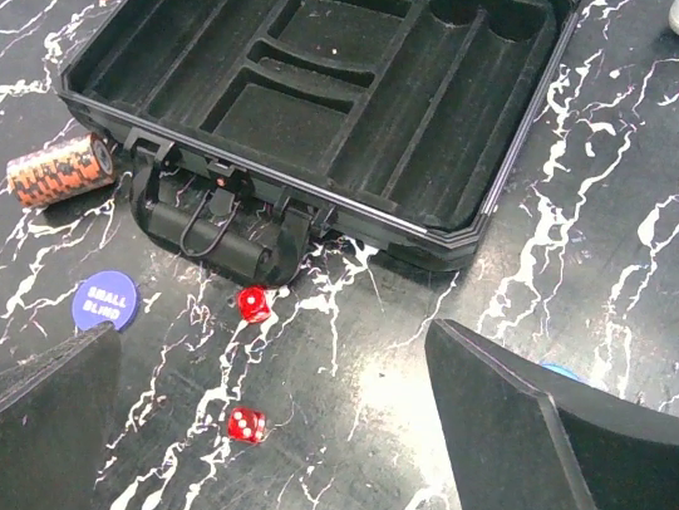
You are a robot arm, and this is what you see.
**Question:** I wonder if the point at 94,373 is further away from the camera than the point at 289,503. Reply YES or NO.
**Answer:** NO.

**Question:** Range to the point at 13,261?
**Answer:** The distance from the camera to the point at 13,261 is 38.5 centimetres.

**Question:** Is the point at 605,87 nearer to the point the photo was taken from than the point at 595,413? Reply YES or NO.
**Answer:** NO.

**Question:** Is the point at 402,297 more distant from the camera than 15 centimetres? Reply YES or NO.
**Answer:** YES.

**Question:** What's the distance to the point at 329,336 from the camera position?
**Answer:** The depth of the point at 329,336 is 34.4 centimetres.

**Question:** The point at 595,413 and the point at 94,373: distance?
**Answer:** The distance of the point at 595,413 from the point at 94,373 is about 10.1 centimetres.

